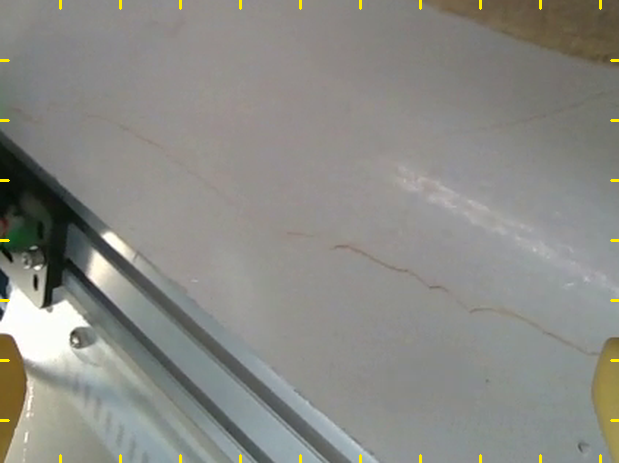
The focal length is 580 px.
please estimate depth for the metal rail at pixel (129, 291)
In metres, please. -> about 0.277 m
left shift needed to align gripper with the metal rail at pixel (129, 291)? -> yes
